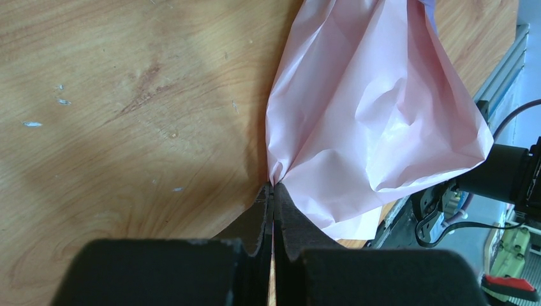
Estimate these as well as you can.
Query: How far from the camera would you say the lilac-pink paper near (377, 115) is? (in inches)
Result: The camera is 5.4in from the lilac-pink paper near (377, 115).
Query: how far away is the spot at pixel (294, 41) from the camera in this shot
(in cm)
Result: I'd estimate 13.7cm.
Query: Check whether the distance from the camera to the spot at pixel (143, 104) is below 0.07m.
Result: No.
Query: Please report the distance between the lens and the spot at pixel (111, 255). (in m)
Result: I'd estimate 0.032m.
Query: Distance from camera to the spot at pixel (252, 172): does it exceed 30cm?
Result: No.
